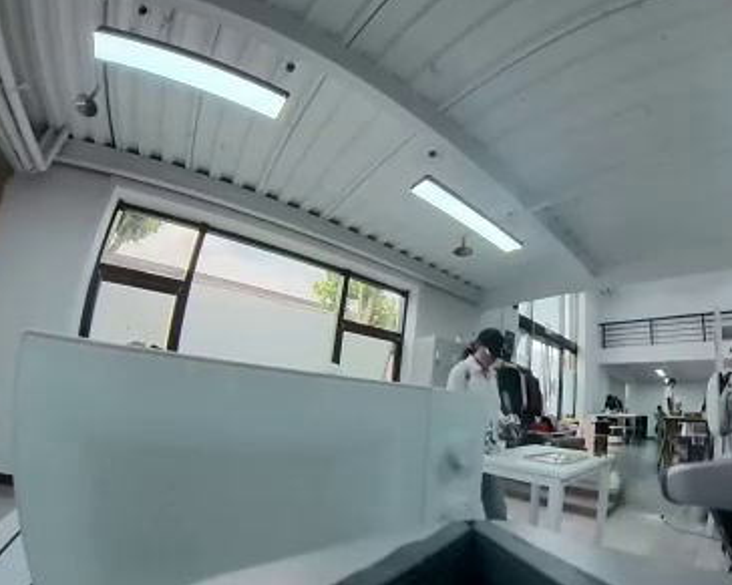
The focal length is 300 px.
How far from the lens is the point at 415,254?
4.094 m

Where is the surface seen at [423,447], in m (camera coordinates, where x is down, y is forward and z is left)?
(0.163, 0.289, -0.054)

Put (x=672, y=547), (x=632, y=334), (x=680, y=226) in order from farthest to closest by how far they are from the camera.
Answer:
(x=632, y=334) → (x=680, y=226) → (x=672, y=547)

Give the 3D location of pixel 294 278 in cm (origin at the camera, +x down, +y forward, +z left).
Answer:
(-17.0, 368.5, 81.7)

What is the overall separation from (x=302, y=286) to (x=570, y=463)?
10.668 feet

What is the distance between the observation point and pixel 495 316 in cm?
454.6

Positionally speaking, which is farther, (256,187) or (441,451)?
(256,187)

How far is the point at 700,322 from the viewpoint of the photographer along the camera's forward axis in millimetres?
2847

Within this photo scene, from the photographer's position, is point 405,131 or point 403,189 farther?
point 403,189

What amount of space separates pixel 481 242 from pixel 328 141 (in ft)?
6.585

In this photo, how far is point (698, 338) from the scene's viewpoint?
282.3 cm

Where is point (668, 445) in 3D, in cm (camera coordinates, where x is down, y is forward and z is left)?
(188.9, 236.3, -399.6)

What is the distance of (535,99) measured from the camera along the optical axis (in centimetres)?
166.7

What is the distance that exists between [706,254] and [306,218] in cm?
443.0

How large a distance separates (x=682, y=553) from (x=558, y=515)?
1504mm

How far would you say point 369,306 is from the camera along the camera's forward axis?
4.087 m

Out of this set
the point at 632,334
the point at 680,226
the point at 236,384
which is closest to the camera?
the point at 236,384

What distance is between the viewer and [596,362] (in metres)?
3.853

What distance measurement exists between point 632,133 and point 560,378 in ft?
12.345

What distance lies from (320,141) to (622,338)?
4997mm

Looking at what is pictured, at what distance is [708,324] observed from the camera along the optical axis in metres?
2.738

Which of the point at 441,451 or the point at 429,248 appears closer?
the point at 441,451

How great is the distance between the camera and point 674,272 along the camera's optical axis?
231.6 cm
